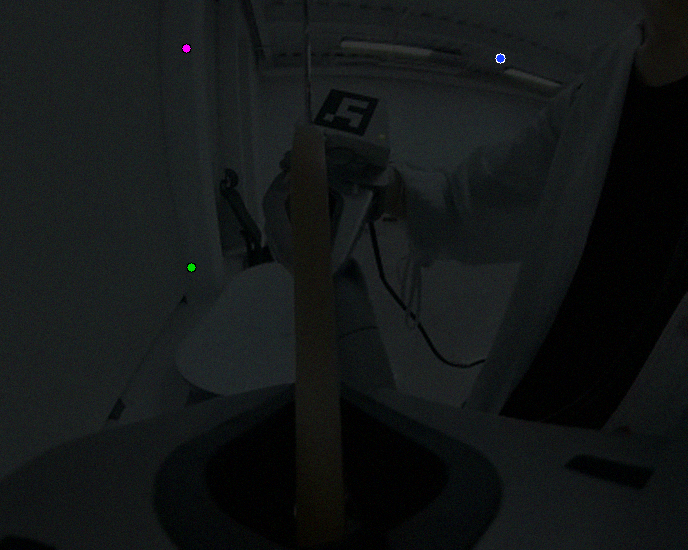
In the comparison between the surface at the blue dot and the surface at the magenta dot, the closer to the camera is the surface at the magenta dot.
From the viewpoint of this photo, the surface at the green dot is 1.40 m away.
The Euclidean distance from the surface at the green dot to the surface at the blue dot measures 5.40 m.
